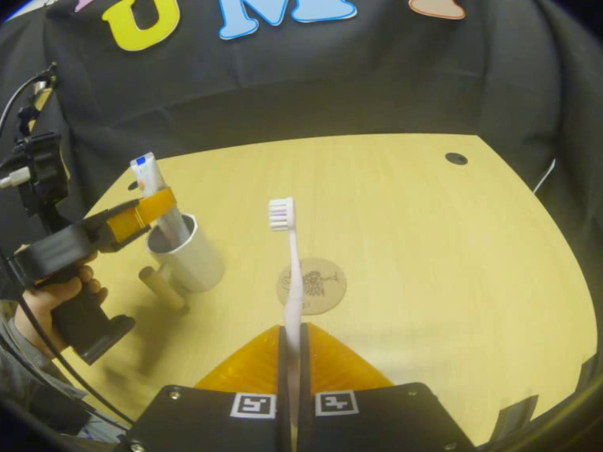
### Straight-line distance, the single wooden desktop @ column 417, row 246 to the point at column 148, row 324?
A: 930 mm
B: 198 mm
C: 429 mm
C

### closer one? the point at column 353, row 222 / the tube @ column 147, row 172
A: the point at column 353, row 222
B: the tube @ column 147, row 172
B

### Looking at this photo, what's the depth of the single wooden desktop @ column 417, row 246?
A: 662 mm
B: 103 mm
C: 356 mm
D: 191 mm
C

